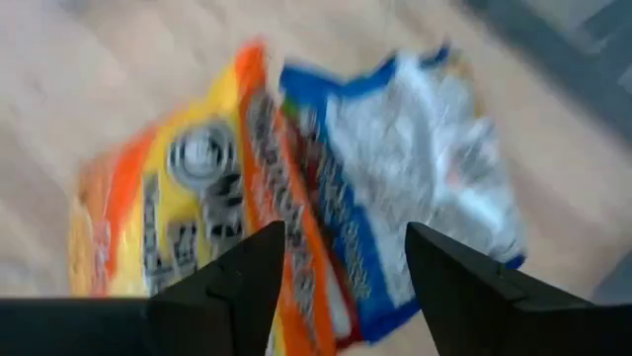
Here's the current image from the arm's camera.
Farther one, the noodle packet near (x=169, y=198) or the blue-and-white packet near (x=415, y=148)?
the blue-and-white packet
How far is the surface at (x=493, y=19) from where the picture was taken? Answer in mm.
about 261 millimeters
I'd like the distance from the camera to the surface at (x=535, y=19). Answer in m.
about 0.262 meters
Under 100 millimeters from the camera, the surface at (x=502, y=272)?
yes
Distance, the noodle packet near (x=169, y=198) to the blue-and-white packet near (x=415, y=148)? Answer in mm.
about 102 millimeters
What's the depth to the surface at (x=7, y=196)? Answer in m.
about 0.231 meters
